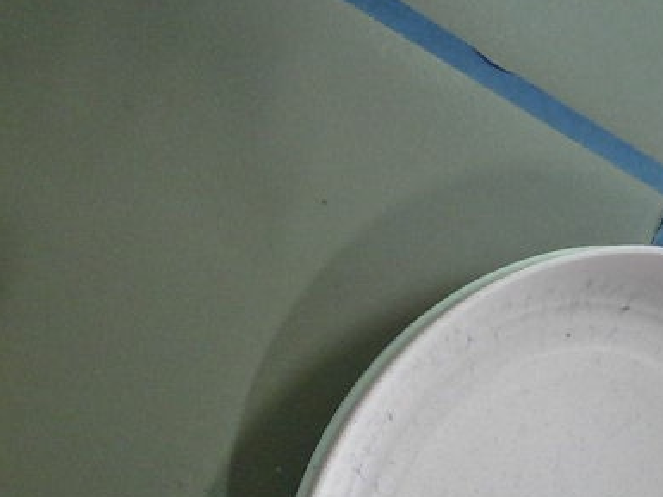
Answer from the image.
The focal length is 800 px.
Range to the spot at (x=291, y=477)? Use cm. 26.5 cm
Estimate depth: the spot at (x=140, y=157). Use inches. 9.7 in
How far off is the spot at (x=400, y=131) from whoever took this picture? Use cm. 27.1 cm
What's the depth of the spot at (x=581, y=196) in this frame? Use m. 0.293 m
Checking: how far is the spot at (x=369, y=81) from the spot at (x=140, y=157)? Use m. 0.078 m
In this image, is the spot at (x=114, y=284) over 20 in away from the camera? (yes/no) no
